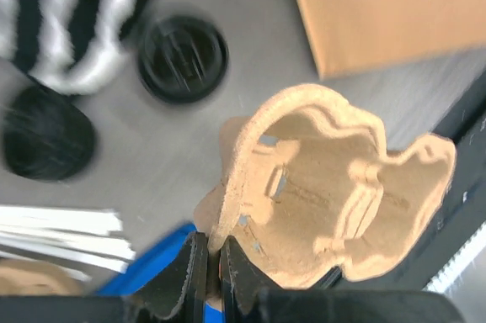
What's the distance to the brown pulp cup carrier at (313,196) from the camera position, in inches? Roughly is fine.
~7 inches
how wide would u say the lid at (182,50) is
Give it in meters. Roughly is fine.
~0.08 meters
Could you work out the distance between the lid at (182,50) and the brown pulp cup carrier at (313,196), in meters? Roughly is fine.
~0.20 meters
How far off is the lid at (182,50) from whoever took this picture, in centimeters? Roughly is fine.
~30 centimeters
